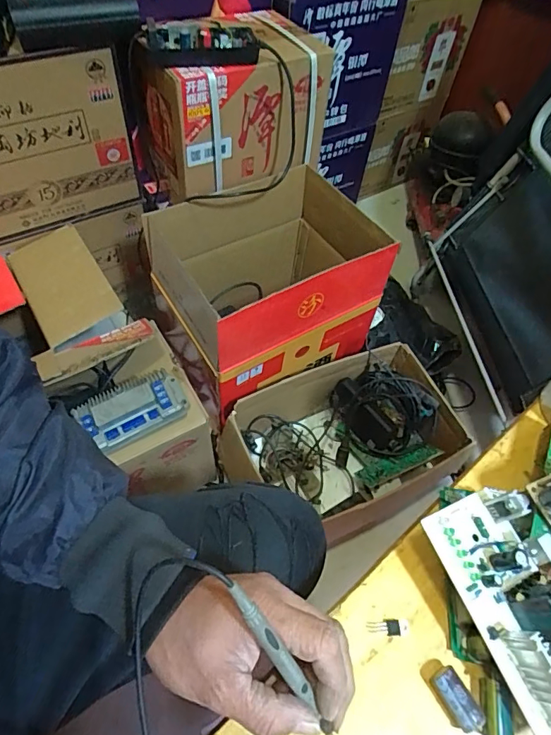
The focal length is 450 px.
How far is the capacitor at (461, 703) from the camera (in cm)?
30.2
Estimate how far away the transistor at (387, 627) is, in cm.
33.4
